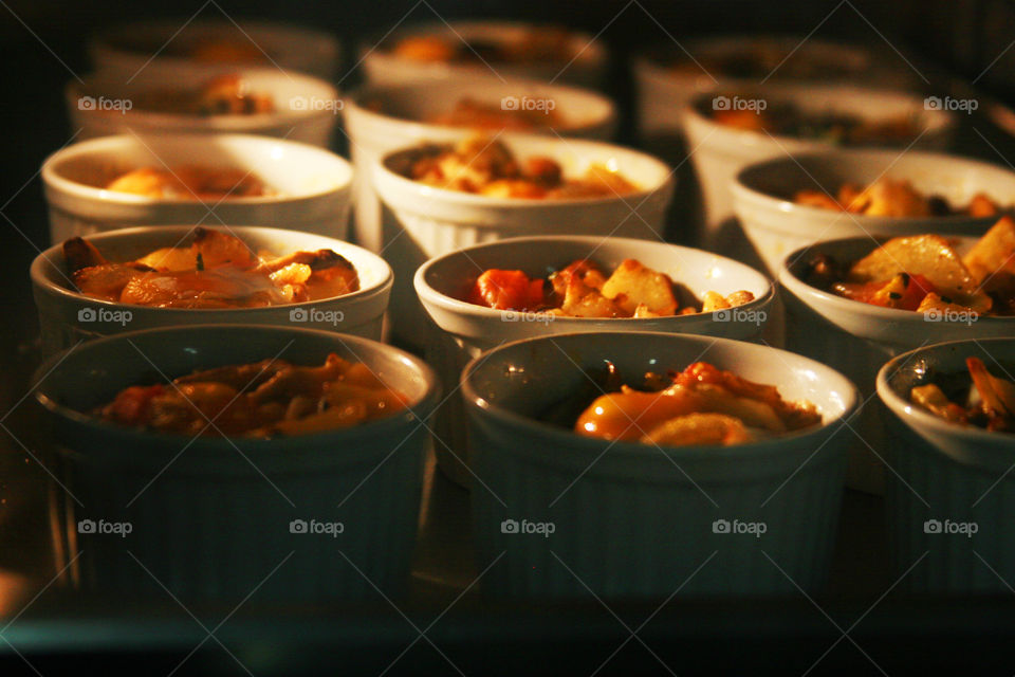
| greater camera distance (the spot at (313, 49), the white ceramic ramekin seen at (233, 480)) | spot at (313, 49) |
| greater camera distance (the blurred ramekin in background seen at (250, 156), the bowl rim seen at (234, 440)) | blurred ramekin in background |
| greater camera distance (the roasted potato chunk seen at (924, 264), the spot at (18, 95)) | spot at (18, 95) |
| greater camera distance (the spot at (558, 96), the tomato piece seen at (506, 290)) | spot at (558, 96) |
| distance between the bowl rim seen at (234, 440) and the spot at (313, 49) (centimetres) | 39.5 |
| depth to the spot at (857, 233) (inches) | 20.8 |
